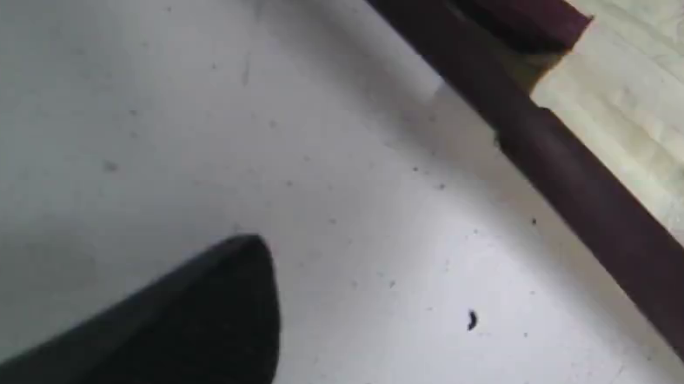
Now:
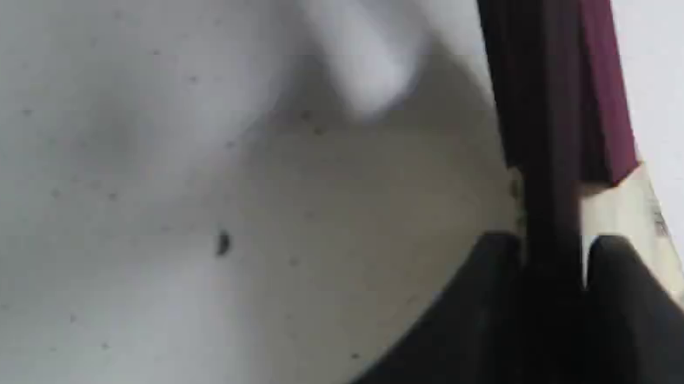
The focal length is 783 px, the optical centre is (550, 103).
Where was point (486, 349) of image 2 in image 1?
on the gripper
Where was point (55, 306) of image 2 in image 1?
[343, 357]
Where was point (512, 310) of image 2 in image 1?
on the gripper
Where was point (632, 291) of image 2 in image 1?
on the gripper
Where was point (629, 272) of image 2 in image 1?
on the gripper
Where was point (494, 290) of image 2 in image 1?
on the gripper
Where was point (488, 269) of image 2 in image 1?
on the gripper
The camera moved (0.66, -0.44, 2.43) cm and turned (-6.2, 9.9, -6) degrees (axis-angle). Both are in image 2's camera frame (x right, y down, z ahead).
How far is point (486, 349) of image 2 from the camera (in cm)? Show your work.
Match in image 1: it moves with the camera, so can't triangulate
Depth: about 8.1 cm
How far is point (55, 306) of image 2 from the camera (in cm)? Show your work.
Match in image 1: (343, 357)
Lens distortion: small
Without the rotation = (343, 357) rotated by (6.2, -9.9, 6) degrees = (175, 249)
Disparity in x = 175 - 55 = 120 px
Pixels from centre = 175 - 550 = -375 px
Depth = (focal length * move right - pixels from centre * move ahead) / disparity = (783 * 0.66 - (-375) * 2.43) / 120 = (516.78 - (-911.25)) / 120 = 1428.03 / 120 = 11.9 cm
